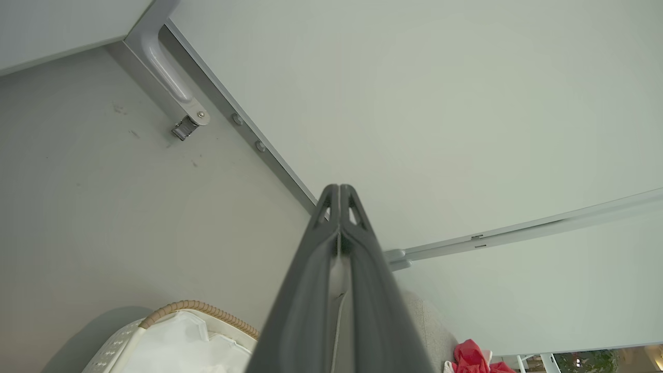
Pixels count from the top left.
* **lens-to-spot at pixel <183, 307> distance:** 326 mm.
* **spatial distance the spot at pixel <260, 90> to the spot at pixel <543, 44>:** 596 mm.
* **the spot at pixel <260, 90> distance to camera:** 617 mm.
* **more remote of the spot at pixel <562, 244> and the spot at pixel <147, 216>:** The spot at pixel <562, 244>.
